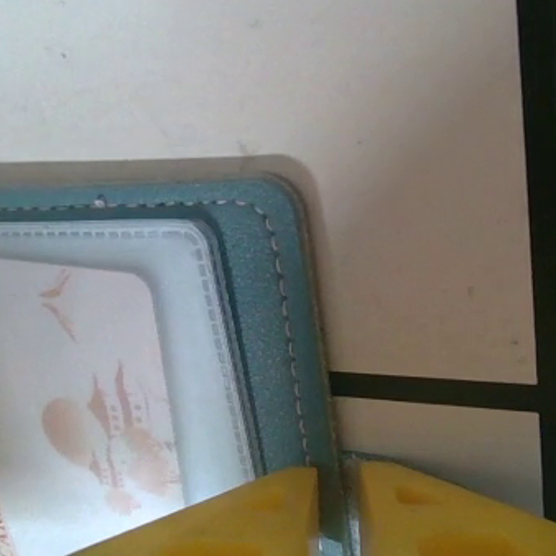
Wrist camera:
depth reading for the card holder at (250, 219) - 8 cm.
the card holder at (250, 219) horizontal side vs hand - Left.
